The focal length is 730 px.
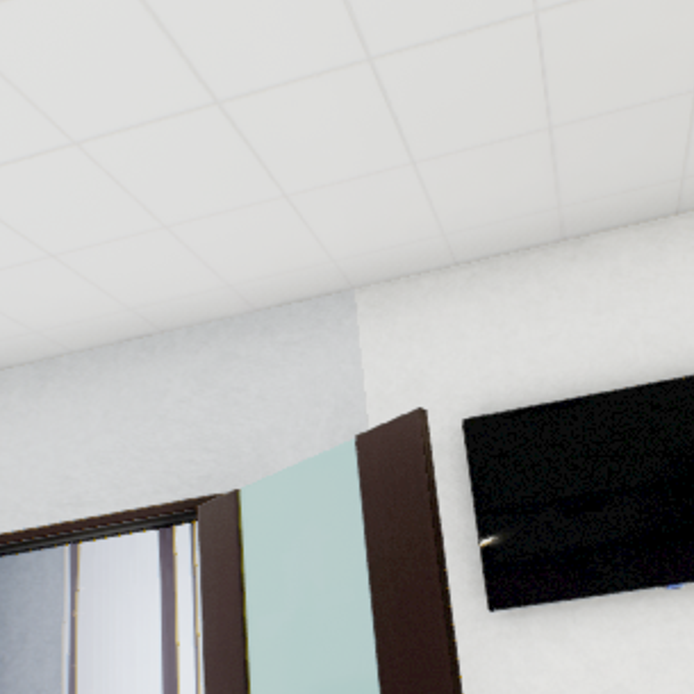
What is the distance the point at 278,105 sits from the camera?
250 centimetres

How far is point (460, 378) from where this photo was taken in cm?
321

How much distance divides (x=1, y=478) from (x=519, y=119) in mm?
3007

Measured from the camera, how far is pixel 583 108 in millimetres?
2547

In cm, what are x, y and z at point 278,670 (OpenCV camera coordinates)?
(-28, 138, 299)

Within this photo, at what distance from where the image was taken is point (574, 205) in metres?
3.05

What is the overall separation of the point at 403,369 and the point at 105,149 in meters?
1.44

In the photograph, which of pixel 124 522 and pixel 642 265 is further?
pixel 124 522

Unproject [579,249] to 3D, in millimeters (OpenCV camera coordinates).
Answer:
(1057, -428, 3251)

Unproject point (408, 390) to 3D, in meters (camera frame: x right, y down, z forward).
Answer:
(0.29, 0.21, 3.28)

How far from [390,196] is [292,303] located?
916 millimetres

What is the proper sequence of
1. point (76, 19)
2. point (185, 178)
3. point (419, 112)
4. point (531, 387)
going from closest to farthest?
point (76, 19) < point (419, 112) < point (185, 178) < point (531, 387)

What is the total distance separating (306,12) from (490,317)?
1530 millimetres

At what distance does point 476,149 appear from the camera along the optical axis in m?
2.71

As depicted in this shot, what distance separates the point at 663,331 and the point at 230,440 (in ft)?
6.60

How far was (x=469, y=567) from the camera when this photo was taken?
2.88m

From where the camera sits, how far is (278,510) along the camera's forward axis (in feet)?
10.7

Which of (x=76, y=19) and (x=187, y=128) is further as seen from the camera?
(x=187, y=128)

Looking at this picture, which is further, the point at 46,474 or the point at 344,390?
the point at 46,474

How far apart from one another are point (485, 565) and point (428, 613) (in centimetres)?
70

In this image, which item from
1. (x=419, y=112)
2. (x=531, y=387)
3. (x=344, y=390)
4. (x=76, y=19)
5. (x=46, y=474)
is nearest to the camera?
(x=76, y=19)

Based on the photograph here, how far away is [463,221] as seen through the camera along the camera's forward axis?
3.12 metres

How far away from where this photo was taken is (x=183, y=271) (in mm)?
3350
